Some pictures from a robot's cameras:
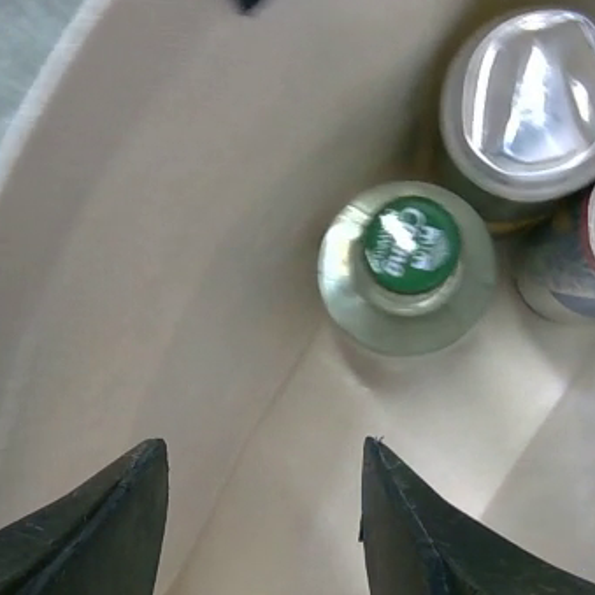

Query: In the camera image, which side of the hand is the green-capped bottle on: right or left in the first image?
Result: Right.
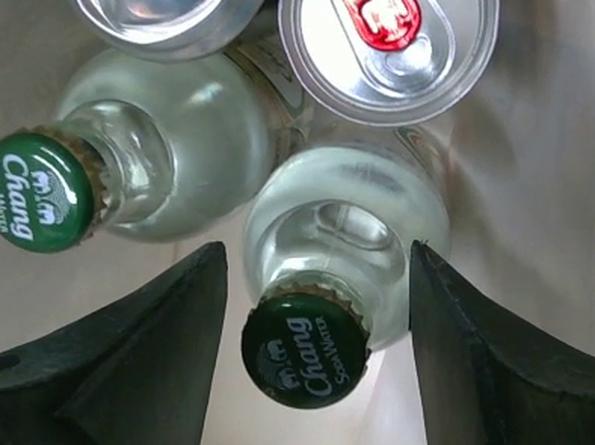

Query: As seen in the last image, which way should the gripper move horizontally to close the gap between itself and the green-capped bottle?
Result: Left.
